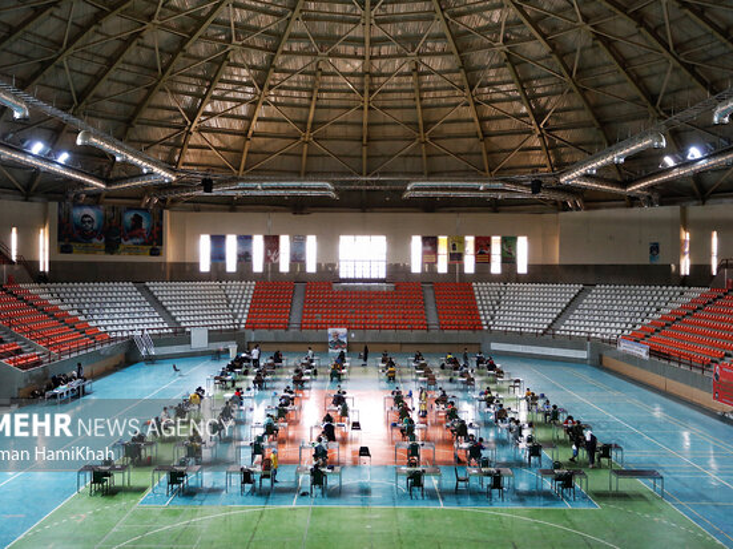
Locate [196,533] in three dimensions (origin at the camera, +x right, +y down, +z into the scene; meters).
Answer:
(-4.03, 6.14, 13.20)

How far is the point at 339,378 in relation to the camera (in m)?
31.5

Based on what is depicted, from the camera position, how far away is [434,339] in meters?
44.4

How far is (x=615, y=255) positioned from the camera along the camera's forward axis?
46700 mm

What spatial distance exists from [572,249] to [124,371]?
3648 cm

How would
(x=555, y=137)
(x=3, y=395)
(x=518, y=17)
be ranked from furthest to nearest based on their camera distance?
(x=555, y=137) > (x=518, y=17) > (x=3, y=395)

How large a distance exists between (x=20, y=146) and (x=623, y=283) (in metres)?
43.7

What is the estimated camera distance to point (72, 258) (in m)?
44.5

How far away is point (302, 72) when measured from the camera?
122 feet

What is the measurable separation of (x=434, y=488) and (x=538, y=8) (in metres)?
23.6

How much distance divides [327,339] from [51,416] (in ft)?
75.3

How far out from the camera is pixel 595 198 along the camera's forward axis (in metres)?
49.0

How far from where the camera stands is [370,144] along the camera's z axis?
1736 inches

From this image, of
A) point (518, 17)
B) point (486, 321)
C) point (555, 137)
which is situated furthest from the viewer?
point (486, 321)

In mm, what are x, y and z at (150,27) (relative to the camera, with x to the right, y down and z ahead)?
(-11053, -12688, 28567)

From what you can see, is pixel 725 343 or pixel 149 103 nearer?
pixel 725 343

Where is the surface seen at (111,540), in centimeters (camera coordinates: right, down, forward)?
(-585, 610, 1275)

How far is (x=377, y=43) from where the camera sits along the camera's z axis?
35.0m

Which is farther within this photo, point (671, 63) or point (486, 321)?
point (486, 321)

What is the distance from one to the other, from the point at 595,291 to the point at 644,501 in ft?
108

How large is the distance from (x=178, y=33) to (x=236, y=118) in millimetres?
10858

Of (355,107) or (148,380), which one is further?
(355,107)

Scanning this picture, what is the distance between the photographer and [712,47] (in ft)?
90.9
